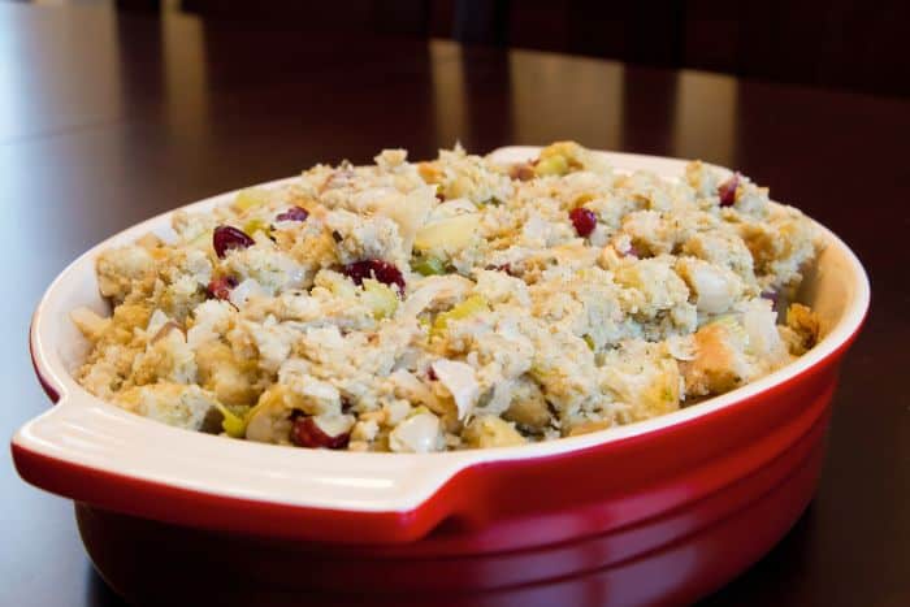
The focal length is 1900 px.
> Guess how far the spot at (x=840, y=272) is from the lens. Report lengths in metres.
The scene depth at the spot at (x=840, y=272) is 0.559 metres.
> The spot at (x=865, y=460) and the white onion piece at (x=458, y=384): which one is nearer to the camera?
Of the spot at (x=865, y=460) and the white onion piece at (x=458, y=384), the one in front from the camera's view is the white onion piece at (x=458, y=384).
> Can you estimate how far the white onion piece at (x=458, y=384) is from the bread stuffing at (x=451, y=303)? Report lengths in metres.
distance from the bread stuffing at (x=451, y=303) to the white onion piece at (x=458, y=384) is roughly 0.054 metres
